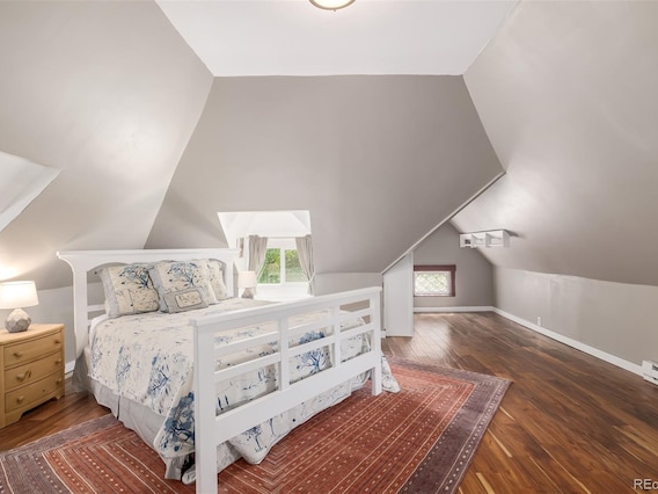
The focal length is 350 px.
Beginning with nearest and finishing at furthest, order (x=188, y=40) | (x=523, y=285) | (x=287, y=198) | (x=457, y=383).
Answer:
(x=188, y=40)
(x=457, y=383)
(x=287, y=198)
(x=523, y=285)

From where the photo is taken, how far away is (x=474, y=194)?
3.63 m

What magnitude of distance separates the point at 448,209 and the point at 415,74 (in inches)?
59.8

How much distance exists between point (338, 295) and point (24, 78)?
6.82 ft

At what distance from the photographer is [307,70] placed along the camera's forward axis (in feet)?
8.94

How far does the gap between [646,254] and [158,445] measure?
3591 millimetres

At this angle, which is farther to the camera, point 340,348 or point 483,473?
point 340,348

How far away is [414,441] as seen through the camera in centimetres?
215

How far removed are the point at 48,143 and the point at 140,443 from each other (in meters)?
1.90

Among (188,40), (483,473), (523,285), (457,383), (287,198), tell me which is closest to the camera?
(483,473)

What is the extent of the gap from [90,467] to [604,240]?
400 cm

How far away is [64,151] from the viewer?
2317 millimetres

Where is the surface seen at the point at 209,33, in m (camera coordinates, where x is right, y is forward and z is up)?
(-0.76, 2.26, 1.36)

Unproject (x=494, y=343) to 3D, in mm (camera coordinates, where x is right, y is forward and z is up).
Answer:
(2044, 4302, -1195)

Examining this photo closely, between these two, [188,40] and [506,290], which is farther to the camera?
[506,290]

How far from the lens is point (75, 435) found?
2.28 meters

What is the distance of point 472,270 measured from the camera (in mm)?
6260

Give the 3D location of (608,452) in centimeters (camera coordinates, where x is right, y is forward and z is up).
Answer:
(160, 197, -117)

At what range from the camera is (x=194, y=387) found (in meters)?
1.67

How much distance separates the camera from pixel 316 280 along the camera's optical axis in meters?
4.71

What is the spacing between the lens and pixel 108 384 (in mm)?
2454

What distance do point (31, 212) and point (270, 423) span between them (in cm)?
217
